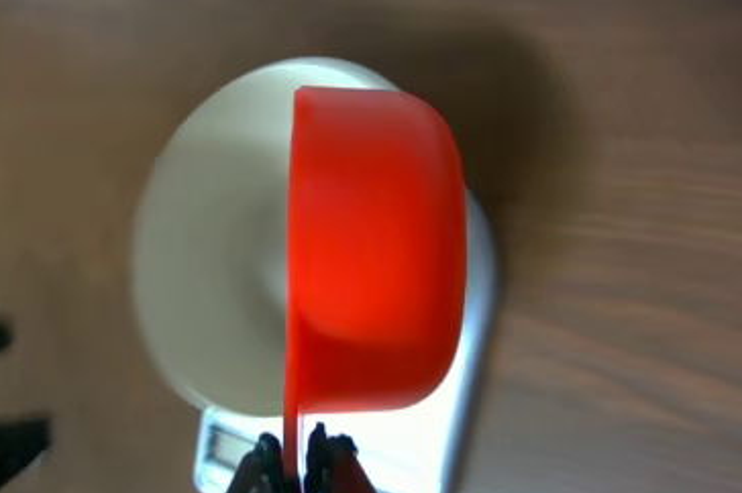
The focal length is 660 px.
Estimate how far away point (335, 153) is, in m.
0.101
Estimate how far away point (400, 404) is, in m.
0.102
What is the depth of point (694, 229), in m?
0.296
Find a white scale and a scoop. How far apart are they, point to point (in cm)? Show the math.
White scale: pixel (404, 463), depth ≈ 32.8 cm
Scoop: pixel (378, 190), depth ≈ 9.9 cm
Offset in the image plane ≈ 12.1 cm
Depth offset = 32.8 - 9.9 = 22.9 cm
Straight-line distance = √(offset in the image plane² + depth offset²) = √(12.1² + 22.9²) = 25.9 cm
